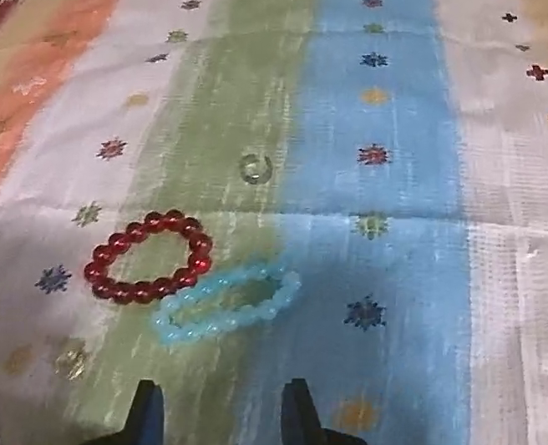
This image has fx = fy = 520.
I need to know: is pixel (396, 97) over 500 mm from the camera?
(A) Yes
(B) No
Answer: B
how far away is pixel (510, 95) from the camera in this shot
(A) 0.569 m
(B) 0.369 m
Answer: B
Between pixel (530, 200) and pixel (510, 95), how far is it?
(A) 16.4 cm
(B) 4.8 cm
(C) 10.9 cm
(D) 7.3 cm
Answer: C
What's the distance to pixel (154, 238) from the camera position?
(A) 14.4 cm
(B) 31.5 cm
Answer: B
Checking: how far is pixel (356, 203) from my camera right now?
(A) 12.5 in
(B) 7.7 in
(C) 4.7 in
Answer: A
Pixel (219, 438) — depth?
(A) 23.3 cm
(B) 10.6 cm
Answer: A
